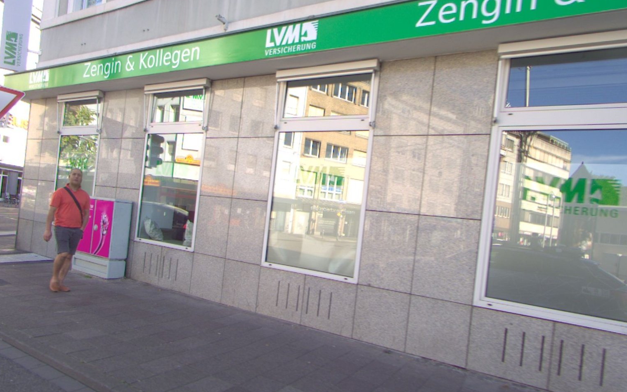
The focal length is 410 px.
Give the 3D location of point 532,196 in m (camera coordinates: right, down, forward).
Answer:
(2.17, 0.01, 4.05)

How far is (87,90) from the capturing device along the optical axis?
791cm

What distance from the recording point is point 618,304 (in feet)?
11.8

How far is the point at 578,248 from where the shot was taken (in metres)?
3.81

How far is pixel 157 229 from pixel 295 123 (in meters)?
3.20

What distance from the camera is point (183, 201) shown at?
12004 mm

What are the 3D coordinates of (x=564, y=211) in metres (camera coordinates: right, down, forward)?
(2.41, 0.15, 3.92)

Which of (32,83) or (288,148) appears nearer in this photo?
(288,148)

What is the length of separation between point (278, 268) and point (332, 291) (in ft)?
2.84

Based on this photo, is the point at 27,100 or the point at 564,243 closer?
the point at 564,243

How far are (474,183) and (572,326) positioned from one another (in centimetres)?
159

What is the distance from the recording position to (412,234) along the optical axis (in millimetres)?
4584

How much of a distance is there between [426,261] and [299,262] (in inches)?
69.4

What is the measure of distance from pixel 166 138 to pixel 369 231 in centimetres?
451

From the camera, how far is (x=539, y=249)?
4.00 metres

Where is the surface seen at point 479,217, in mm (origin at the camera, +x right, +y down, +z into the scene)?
(1729, 212, 4238)

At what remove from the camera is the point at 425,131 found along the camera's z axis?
4656mm

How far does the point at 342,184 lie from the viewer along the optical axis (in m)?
5.19

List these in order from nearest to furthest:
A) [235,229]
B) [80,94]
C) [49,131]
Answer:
[235,229]
[80,94]
[49,131]

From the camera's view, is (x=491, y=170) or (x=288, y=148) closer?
(x=491, y=170)

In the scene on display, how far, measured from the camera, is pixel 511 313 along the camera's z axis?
157 inches

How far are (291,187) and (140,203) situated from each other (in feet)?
9.49

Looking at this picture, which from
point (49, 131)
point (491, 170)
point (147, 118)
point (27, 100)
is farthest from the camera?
point (27, 100)
